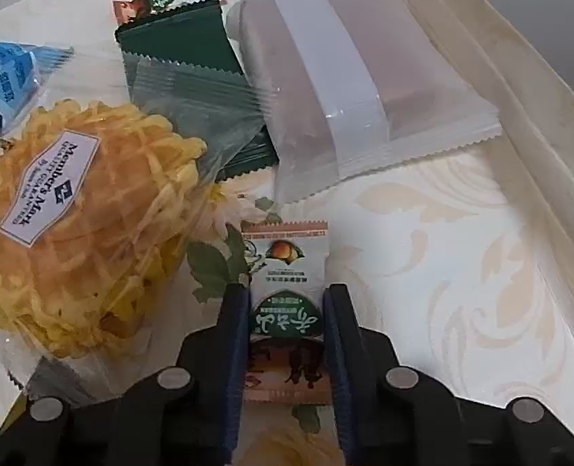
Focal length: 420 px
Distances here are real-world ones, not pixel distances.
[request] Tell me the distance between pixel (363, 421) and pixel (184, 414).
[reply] The distance is about 3.3 centimetres.
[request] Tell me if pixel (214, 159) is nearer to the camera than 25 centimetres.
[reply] Yes.
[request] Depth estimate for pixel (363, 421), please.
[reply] Around 7.0 centimetres.
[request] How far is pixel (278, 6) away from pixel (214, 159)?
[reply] Just about 6.7 centimetres.
